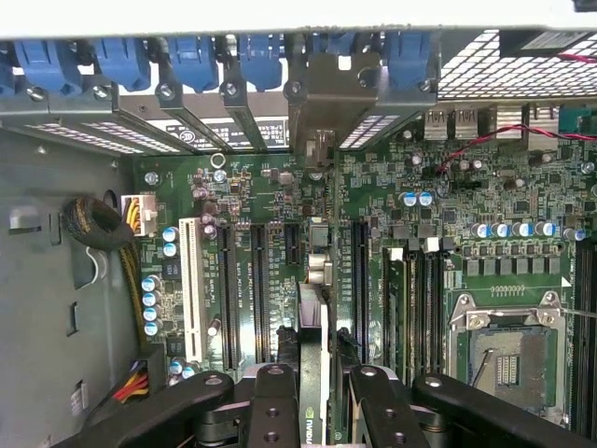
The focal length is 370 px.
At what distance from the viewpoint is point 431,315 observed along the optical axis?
0.230 meters

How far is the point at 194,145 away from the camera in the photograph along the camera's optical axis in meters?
0.191

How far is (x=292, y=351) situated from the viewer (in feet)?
0.428

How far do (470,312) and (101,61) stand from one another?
0.749 ft

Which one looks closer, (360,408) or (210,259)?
(360,408)

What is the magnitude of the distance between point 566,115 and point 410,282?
0.135m

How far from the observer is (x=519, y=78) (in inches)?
6.19

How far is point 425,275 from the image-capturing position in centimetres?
22.7

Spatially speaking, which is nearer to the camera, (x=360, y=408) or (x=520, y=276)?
(x=360, y=408)

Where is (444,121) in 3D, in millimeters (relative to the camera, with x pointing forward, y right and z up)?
(206, 83, 60)

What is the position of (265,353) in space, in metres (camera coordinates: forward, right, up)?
(0.230, -0.020, -0.078)

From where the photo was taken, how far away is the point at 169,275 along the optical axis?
0.223m

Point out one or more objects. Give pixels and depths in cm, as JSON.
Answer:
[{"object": "motherboard", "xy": [449, 201], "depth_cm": 22.7}, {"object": "blue latches", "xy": [195, 59], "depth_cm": 10.1}, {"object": "gpu", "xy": [313, 313], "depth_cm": 14.1}]

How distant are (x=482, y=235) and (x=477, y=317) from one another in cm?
5.1

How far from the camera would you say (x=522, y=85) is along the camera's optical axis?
16.7cm

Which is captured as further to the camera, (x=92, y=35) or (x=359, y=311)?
(x=359, y=311)

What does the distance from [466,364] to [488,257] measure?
0.230ft

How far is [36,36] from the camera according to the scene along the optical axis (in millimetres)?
73
